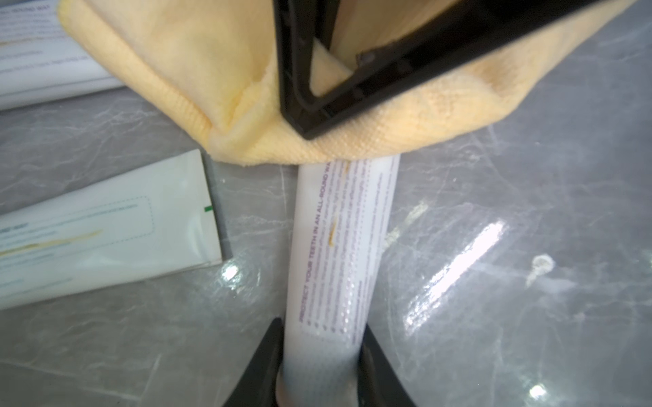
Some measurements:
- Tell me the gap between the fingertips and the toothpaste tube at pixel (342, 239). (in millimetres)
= 42
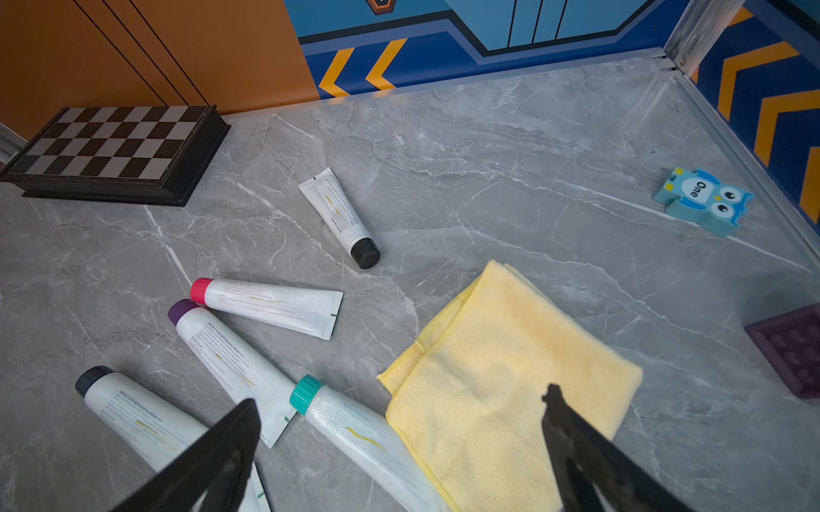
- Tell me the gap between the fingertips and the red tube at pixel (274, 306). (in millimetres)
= 246
